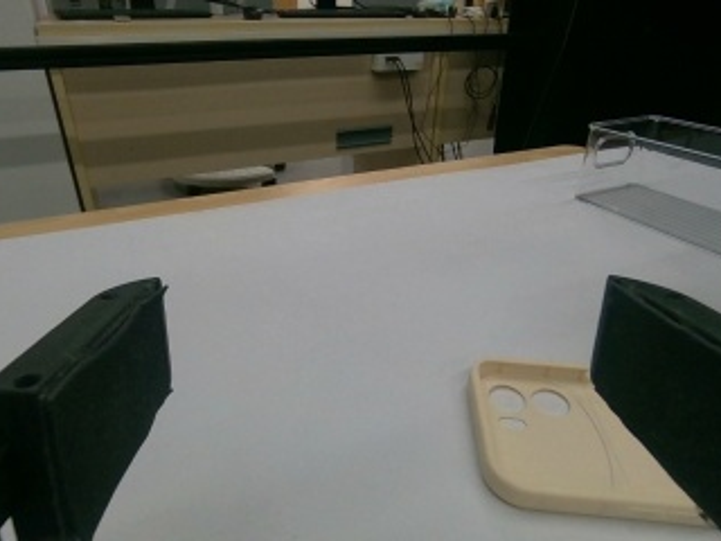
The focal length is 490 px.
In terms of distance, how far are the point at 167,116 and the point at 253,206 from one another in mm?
1065

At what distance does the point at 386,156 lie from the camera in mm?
1817

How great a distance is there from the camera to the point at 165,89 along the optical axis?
4.333ft

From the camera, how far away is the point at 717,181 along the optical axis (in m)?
0.402

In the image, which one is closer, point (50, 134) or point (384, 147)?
point (50, 134)

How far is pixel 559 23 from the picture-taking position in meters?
1.387

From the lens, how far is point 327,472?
0.675 feet

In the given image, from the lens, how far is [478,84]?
69.28 inches

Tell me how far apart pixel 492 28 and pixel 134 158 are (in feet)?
3.937

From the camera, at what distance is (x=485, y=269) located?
0.369 metres

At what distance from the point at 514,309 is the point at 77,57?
1007mm

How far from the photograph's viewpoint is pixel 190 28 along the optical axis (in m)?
1.265

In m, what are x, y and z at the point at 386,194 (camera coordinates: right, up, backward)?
(0.026, 0.078, -0.506)

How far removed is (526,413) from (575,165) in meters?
0.458

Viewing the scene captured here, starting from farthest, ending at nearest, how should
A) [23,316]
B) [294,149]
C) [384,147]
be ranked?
[384,147] → [294,149] → [23,316]

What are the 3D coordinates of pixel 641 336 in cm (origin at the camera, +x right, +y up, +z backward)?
(4.8, -1.1, -8.7)

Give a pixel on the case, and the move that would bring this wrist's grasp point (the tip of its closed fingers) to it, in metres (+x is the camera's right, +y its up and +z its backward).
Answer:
[571,440], offset (0.093, -0.070, -0.113)

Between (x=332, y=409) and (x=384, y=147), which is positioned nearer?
(x=332, y=409)
